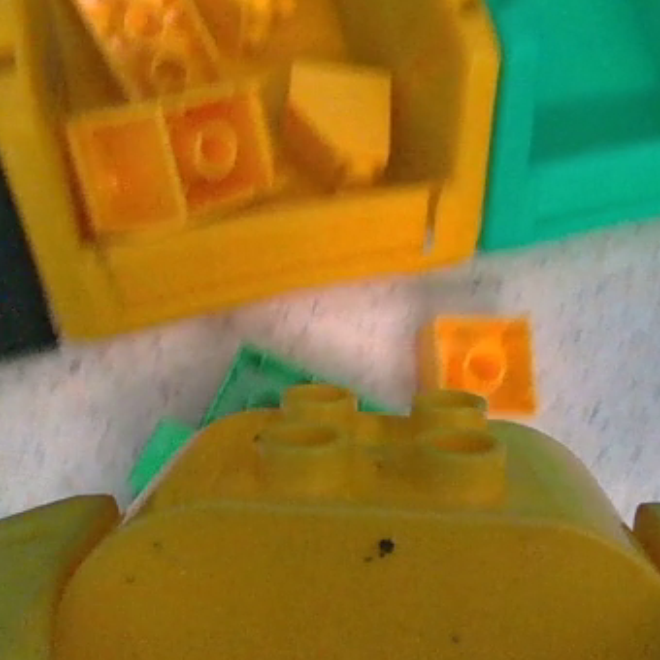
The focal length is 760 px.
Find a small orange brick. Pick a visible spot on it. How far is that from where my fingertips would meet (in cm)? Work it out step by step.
Where the fingertips would meet: pixel (375, 548), depth ≈ 9.3 cm
Small orange brick: pixel (466, 354), depth ≈ 23.2 cm
Ahead = object depth - fingertip depth = 23.2 - 9.3 = 13.9 cm
Right of the fingertips ≈ 3.0 cm
Down from the fingertips ≈ -0.9 cm
Total distance = √(ahead² + right² + down²) = √(13.9² + 3.0² + (-0.9)²) = 14.2 cm
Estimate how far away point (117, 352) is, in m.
0.231
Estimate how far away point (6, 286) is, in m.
0.183
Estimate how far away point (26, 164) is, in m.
0.167
